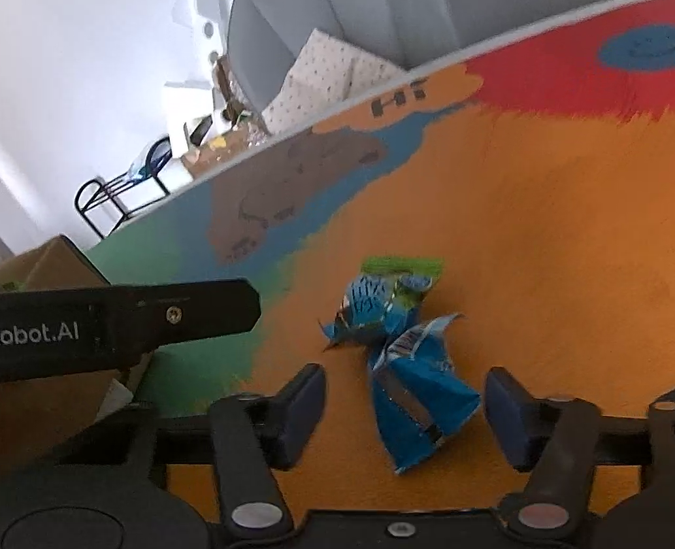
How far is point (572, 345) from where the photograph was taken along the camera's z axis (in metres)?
0.169

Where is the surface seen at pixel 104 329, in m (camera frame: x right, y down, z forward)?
(-0.058, 0.014, 0.111)

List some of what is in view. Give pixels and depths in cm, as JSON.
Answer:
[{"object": "blue snack packets", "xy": [406, 362], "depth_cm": 13.7}, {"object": "box", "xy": [40, 272], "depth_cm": 23.9}]

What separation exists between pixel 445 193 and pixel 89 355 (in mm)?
219

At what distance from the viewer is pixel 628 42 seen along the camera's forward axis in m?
0.300

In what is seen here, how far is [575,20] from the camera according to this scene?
370 mm

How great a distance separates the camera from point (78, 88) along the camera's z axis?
1.905 meters

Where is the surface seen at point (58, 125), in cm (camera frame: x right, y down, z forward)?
(-138.7, -70.1, 202.9)

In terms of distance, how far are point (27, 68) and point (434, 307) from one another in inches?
95.99

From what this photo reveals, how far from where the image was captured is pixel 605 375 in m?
0.153

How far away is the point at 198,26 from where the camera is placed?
5.381ft

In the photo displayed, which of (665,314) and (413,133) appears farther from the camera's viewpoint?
(413,133)

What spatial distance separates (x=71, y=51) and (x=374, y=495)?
2.286m

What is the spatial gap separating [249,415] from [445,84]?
36.3cm

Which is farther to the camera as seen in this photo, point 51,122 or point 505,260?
point 51,122

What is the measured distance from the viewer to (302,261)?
0.300 metres

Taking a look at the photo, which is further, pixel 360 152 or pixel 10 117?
pixel 10 117

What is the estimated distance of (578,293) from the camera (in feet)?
0.598
